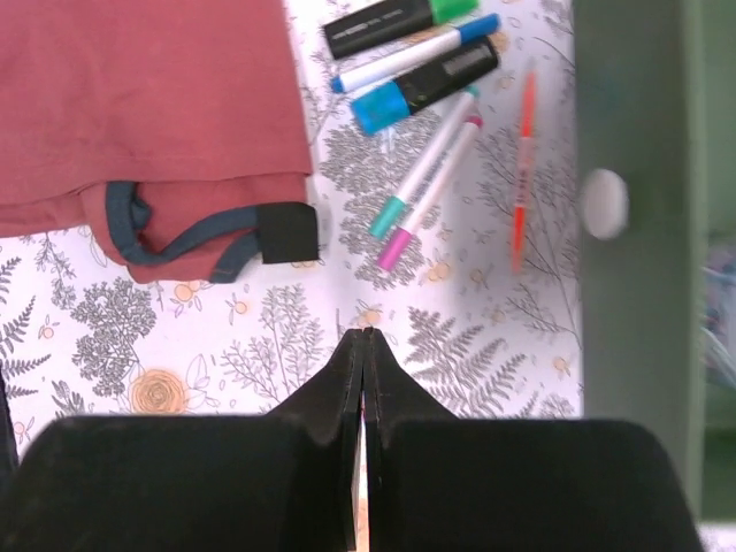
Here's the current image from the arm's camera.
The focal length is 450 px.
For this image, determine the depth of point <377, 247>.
Approx. 321 millimetres.

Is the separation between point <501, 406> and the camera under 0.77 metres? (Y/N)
Y.

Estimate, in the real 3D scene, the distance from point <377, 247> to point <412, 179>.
Approx. 53 millimetres.

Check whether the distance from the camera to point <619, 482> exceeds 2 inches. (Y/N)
N.

